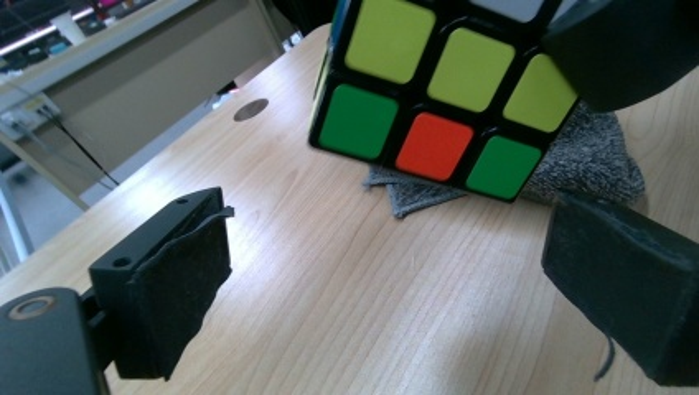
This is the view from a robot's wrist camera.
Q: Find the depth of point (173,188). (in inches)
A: 14.5 in
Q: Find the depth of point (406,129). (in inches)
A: 3.4 in
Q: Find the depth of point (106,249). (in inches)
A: 12.9 in
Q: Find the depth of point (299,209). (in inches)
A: 10.6 in
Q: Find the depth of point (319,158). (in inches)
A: 12.2 in
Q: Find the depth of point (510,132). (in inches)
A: 3.3 in
